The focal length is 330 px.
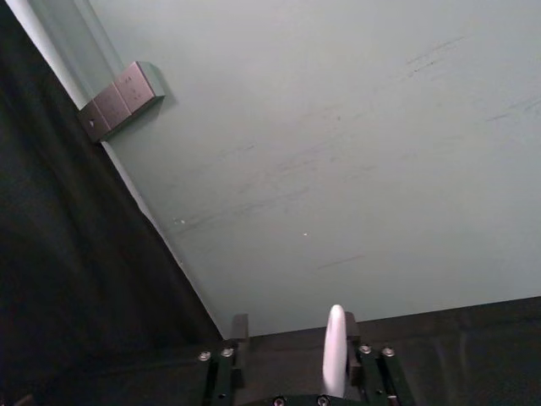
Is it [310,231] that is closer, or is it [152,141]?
[310,231]

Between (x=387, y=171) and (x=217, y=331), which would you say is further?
(x=217, y=331)

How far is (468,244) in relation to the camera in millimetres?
657

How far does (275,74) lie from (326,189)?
26.3cm

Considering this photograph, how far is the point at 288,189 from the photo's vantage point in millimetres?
762

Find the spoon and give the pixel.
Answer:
(334, 355)

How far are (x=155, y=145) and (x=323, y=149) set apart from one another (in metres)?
0.441

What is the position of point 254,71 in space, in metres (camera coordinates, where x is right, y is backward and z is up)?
(-0.032, -0.695, 0.277)

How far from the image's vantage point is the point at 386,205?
2.267 ft

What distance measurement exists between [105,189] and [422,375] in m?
0.846

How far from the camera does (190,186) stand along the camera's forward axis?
2.845 ft

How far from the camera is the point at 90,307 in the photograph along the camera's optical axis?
85.4 centimetres

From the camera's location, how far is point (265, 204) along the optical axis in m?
0.801

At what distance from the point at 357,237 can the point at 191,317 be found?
1.742 ft

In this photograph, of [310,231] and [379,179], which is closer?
[379,179]

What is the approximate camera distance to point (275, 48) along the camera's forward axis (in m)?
0.662

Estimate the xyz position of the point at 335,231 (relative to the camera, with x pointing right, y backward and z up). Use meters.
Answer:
(0.148, -0.757, -0.063)

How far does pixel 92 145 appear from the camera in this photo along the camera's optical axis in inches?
35.03
